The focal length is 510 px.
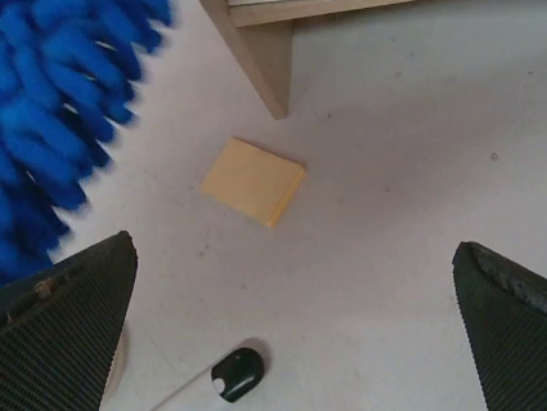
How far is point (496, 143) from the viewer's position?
349 mm

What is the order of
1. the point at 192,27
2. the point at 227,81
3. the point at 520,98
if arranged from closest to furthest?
1. the point at 520,98
2. the point at 227,81
3. the point at 192,27

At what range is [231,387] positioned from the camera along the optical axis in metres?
0.332

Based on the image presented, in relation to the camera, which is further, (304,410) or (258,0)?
(304,410)

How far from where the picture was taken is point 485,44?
0.377 m

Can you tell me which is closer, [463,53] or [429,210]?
[429,210]

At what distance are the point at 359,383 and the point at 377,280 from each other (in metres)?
0.067

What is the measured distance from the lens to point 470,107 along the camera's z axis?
36.4 cm

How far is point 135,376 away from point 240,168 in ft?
0.565

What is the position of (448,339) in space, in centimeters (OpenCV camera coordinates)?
(11.0, 8.4, 31.7)

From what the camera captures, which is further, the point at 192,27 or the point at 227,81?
the point at 192,27

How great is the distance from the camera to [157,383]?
37.0 centimetres

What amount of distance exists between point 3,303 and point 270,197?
0.967ft

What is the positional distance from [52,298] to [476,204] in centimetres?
29.9

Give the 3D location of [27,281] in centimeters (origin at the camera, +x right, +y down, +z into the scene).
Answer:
(-5.0, 1.6, 10.8)

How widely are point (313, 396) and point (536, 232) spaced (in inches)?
7.05

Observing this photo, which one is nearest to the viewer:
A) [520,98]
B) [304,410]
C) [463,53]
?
[304,410]

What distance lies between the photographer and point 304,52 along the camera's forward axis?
42.9 centimetres

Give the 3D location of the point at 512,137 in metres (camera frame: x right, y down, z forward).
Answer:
(0.168, -0.048, 0.347)

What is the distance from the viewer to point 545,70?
14.00 inches

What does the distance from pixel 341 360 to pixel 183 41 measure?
31.9 centimetres

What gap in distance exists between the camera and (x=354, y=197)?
0.370 meters

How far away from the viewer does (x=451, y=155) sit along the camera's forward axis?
0.357 m
